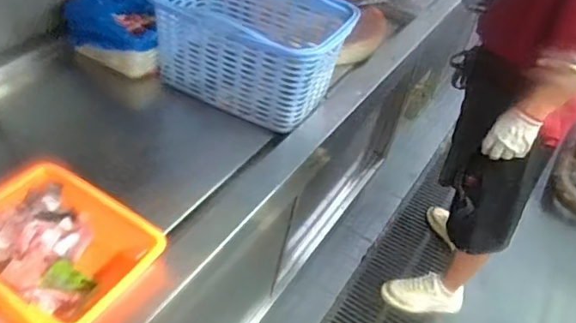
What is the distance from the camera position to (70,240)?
92.4cm

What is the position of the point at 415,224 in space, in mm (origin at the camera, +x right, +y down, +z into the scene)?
(498, 248, 2145)

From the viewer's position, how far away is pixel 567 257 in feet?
7.255

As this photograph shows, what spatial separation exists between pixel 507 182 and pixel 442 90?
3.899ft

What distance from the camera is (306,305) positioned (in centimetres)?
180.8

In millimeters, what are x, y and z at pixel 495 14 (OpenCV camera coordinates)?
(518, -368, 1367)

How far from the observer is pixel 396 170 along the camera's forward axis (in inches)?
92.28

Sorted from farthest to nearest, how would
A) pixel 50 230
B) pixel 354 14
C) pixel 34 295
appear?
pixel 354 14 → pixel 50 230 → pixel 34 295

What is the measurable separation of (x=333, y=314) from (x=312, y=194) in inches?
15.94

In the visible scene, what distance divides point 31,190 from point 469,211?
1.152 m

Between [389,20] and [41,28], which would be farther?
[389,20]

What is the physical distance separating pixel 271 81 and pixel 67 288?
23.18 inches

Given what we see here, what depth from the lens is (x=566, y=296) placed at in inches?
82.79

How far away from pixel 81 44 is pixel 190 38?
1.130 ft

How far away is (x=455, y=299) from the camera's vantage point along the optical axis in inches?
71.35

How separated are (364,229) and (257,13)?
41.26 inches

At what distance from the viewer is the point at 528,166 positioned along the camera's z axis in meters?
1.443

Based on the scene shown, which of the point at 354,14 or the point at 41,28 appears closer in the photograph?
the point at 354,14

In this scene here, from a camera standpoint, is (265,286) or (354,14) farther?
(265,286)

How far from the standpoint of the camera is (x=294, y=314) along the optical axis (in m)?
1.770

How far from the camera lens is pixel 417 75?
1.911 m

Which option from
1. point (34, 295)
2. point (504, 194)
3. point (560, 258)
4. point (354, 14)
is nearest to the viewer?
point (34, 295)

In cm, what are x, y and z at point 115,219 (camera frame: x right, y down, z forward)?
(-32.0, 10.8, 96.8)
